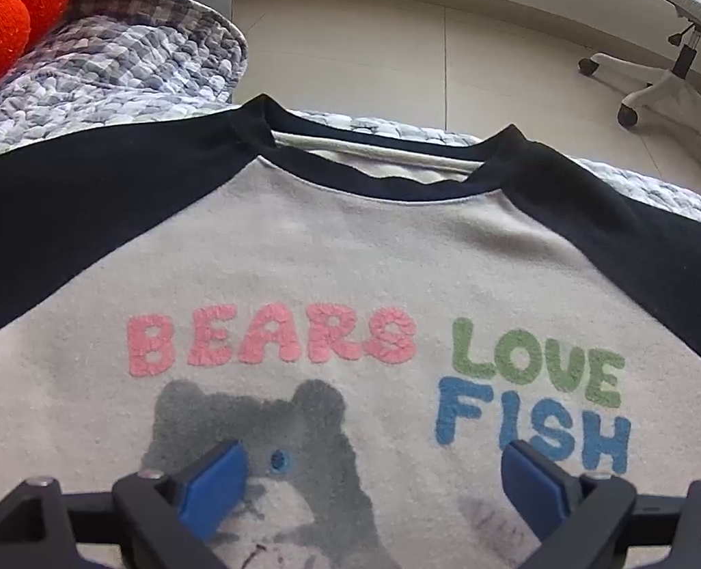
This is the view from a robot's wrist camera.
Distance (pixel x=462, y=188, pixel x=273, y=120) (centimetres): 11.4
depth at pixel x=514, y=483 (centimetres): 12.4
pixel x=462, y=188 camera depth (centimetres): 25.9
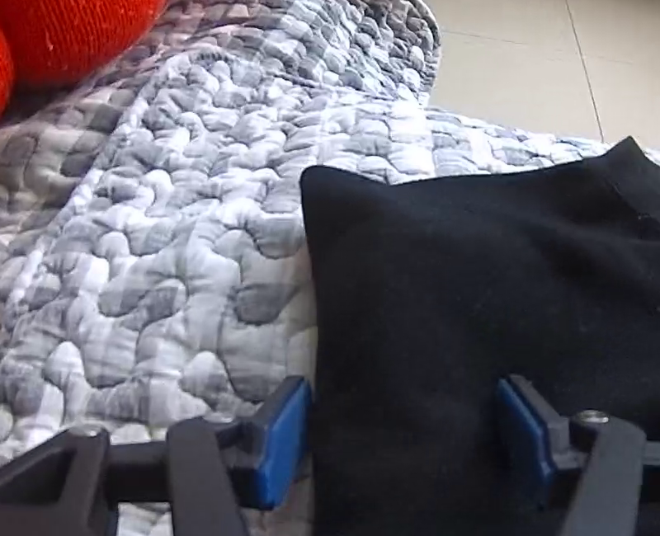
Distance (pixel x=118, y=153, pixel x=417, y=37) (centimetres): 29.9
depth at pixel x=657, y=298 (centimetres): 17.6
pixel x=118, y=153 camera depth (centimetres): 25.6
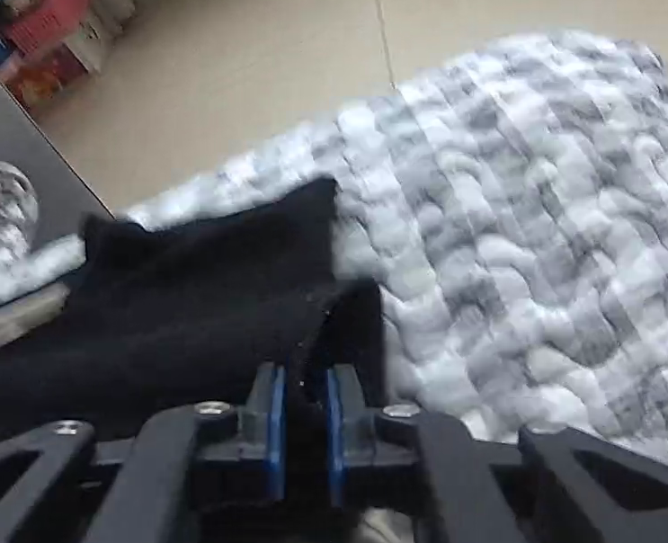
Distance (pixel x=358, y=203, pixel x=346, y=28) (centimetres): 112.0
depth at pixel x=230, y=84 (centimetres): 135.3
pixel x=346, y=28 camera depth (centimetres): 128.9
